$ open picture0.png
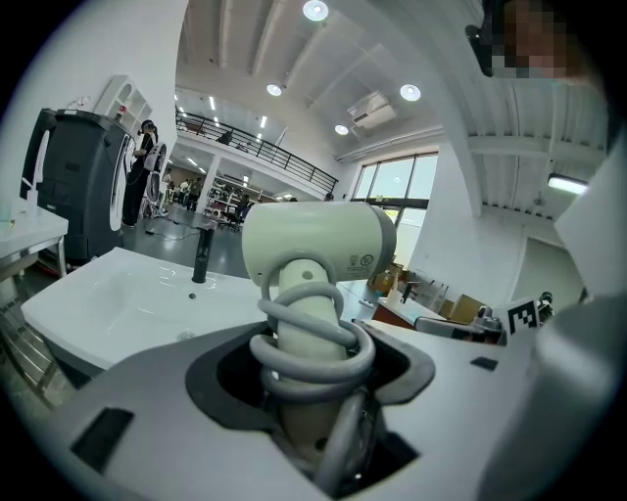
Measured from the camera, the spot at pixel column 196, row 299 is one foot away.
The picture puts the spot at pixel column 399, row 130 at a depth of twelve feet.
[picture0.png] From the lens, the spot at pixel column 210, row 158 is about fifteen feet away.
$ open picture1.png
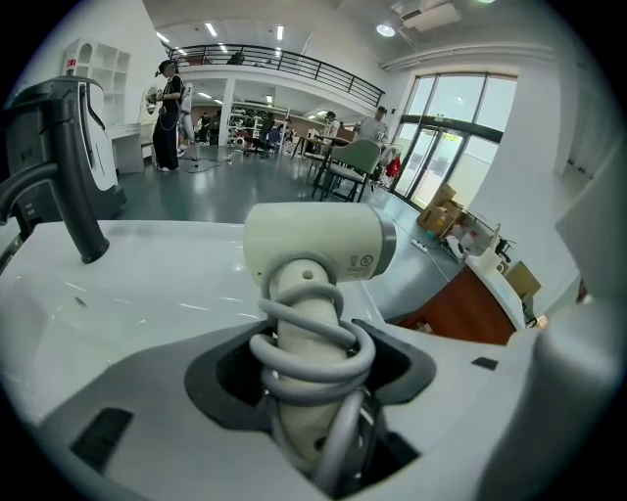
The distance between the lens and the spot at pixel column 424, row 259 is five feet.
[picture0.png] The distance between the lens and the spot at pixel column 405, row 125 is twelve feet.
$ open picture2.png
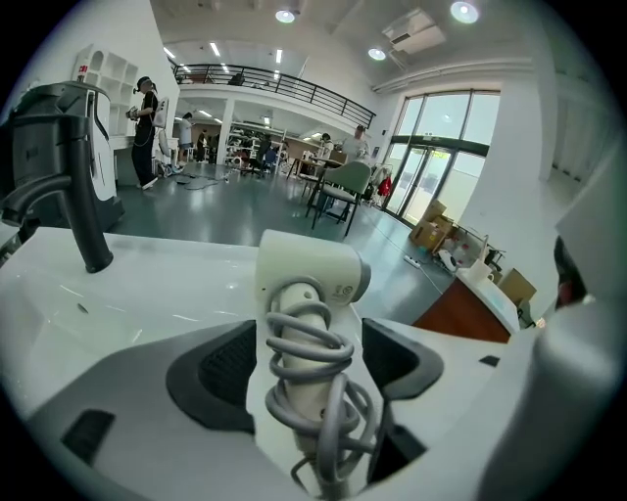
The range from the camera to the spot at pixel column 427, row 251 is eight feet.
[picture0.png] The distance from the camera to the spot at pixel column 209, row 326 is one foot.
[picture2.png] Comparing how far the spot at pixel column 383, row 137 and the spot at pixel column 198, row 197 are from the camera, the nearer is the spot at pixel column 198, row 197.
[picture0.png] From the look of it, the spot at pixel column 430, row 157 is eleven feet from the camera.
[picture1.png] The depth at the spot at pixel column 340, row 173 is four feet.
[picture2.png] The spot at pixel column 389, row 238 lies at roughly seven feet from the camera.
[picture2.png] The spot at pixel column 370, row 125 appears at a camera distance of sixteen feet.
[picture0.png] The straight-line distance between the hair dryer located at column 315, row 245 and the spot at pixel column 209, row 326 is one foot.
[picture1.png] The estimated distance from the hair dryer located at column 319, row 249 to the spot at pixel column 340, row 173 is five feet.
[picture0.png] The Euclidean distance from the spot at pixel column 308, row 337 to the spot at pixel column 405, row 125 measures twenty feet.
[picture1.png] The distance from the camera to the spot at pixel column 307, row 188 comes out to seven feet.
